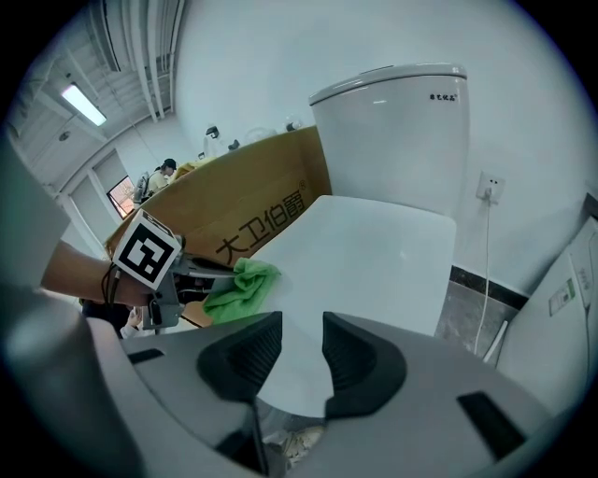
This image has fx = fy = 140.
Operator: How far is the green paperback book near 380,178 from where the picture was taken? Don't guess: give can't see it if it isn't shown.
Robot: can't see it
Operator: So how much further back is the spot at 283,264 than the cloth near 242,288, then? Don't guess: give can't see it if it isn't shown.
Robot: 3 in.
Operator: Find any lid and give the pixel. Don't guess: give can't see it if it isn't shown.
Robot: 374,251
Operator: Along the viewing direction, how far away is the spot at 223,235?
Robot: 15 in.
